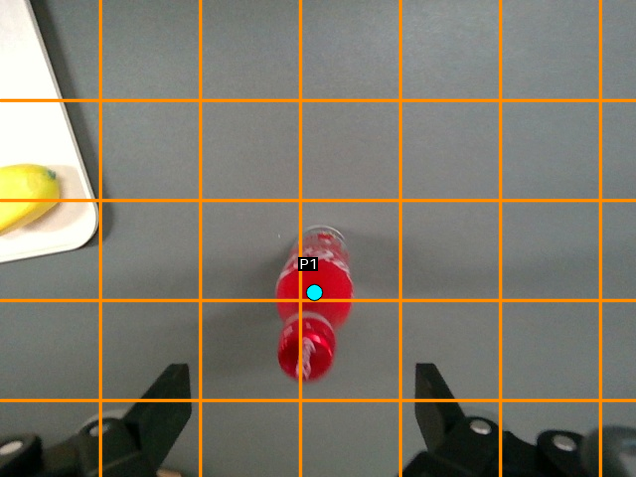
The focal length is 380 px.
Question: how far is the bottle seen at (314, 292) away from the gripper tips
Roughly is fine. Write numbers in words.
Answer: six centimetres

